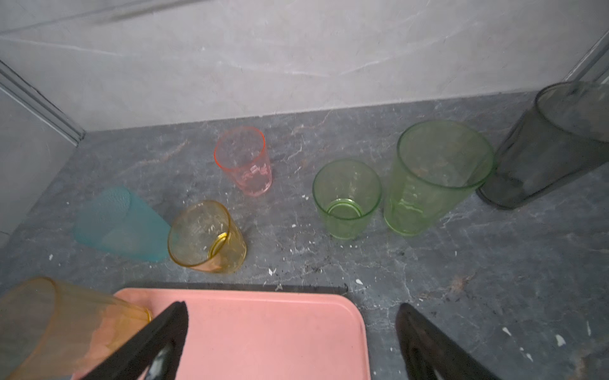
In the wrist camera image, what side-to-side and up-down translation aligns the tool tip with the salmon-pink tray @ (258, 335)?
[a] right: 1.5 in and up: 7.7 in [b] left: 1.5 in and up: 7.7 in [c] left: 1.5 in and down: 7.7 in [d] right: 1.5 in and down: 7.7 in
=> [c]
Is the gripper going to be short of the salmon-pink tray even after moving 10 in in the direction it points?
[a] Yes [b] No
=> [b]
